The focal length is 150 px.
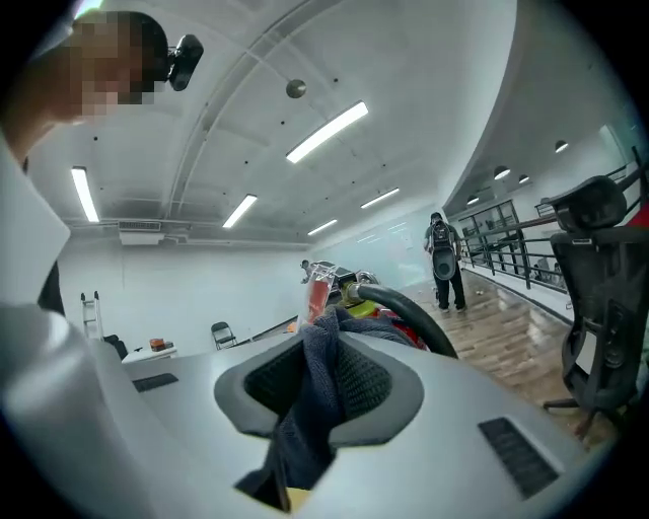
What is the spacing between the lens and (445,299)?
81.36 inches

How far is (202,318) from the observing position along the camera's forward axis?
3054mm

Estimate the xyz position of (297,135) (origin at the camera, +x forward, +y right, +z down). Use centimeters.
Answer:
(236.9, -45.0, -224.7)

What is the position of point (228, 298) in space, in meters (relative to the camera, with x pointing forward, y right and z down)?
(3.752, -2.557, 1.129)

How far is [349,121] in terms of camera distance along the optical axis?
1.490 m

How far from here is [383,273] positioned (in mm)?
5173

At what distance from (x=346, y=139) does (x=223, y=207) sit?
344.6cm

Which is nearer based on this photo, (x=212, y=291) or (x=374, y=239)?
(x=212, y=291)

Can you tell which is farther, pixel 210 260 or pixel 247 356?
pixel 210 260

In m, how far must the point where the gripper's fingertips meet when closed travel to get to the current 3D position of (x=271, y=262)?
5.451

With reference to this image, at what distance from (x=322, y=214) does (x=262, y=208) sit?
2520 millimetres

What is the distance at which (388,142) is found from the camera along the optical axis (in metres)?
3.042

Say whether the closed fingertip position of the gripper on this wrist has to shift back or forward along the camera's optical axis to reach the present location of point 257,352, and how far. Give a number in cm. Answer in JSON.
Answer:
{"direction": "back", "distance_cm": 3.2}

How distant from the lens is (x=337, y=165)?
11.671 feet

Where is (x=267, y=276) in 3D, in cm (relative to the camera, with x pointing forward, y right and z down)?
(495.1, -183.9, 63.3)

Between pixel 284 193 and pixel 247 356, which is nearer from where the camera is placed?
pixel 247 356

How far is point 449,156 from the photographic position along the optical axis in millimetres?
2234

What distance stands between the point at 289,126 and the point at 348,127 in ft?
3.781

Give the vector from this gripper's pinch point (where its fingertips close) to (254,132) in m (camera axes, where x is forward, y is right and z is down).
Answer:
(1.894, -1.120, -2.126)

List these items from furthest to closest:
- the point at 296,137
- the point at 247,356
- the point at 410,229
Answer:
the point at 410,229
the point at 296,137
the point at 247,356

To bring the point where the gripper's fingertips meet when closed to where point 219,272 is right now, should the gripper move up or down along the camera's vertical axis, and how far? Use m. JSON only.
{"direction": "down", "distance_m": 0.357}

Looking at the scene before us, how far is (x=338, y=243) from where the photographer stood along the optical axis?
6.240m

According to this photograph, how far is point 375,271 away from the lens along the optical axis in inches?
210.36

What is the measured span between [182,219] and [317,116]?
3942mm

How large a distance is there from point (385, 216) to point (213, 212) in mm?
5457

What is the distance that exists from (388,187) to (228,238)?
5.399 m

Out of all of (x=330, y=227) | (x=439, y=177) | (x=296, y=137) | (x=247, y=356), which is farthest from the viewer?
(x=330, y=227)
